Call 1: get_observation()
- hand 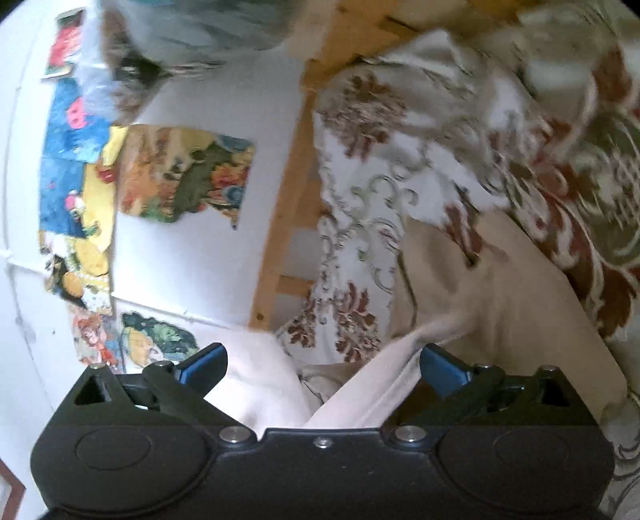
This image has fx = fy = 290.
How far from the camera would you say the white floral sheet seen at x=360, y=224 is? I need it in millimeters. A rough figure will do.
506 millimeters
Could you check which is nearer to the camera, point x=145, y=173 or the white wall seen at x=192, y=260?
point x=145, y=173
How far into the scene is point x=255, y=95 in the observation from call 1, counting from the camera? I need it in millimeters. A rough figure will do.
639 millimeters
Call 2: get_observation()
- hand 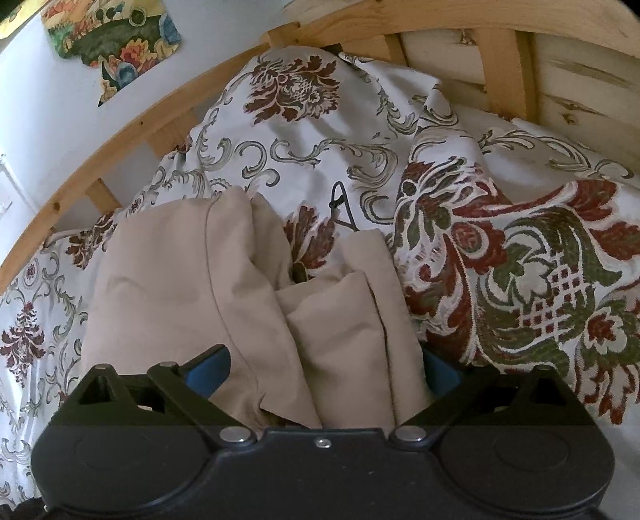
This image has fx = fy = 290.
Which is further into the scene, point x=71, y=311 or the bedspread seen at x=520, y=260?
point x=71, y=311
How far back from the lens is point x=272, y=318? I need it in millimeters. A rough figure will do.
165 millimeters
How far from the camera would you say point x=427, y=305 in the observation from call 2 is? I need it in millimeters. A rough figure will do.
138 millimeters
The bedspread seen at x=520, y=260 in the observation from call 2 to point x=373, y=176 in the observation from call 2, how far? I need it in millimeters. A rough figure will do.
169 millimeters
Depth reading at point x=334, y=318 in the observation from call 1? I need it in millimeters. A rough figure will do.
618 millimeters
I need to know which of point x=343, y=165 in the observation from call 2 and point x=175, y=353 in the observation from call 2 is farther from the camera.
point x=343, y=165 in the observation from call 2
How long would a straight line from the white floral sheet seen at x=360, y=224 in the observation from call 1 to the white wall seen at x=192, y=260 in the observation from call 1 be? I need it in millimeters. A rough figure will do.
531 millimeters
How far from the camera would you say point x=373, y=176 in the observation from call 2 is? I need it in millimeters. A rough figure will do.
250 millimeters
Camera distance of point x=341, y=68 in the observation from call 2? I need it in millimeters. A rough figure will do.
364 millimeters
